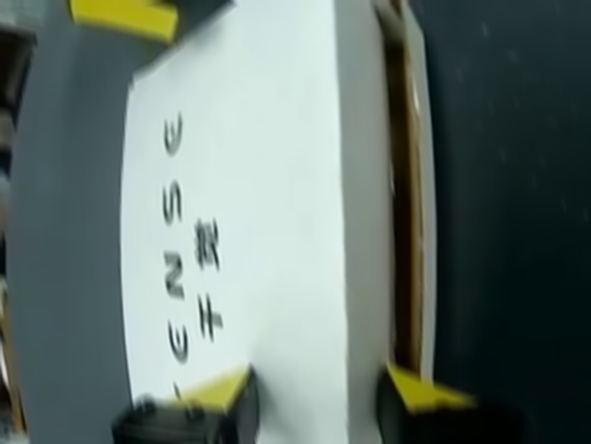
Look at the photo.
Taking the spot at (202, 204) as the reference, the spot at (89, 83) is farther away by 0.191m.
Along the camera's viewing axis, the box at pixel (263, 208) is 0.116m out.
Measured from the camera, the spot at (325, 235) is 0.101m away.
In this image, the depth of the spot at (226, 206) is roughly 0.128m.
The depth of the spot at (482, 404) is 0.079m.
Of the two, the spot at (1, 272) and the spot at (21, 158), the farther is the spot at (1, 272).
